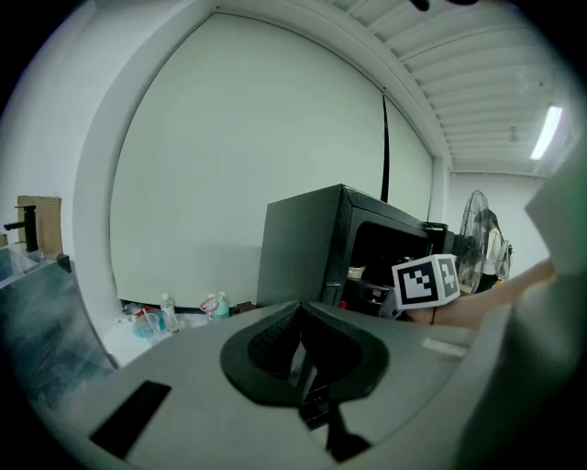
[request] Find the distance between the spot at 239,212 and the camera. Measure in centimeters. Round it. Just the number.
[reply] 62
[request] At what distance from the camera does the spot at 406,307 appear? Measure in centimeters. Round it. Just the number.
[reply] 15
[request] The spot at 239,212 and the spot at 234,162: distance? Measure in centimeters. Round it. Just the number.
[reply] 24
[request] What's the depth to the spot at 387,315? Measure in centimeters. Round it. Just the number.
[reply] 18
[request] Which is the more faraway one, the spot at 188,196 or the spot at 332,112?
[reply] spot at 332,112
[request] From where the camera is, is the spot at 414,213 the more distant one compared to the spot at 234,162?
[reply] yep
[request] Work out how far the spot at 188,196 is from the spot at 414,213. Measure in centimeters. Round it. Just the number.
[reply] 223
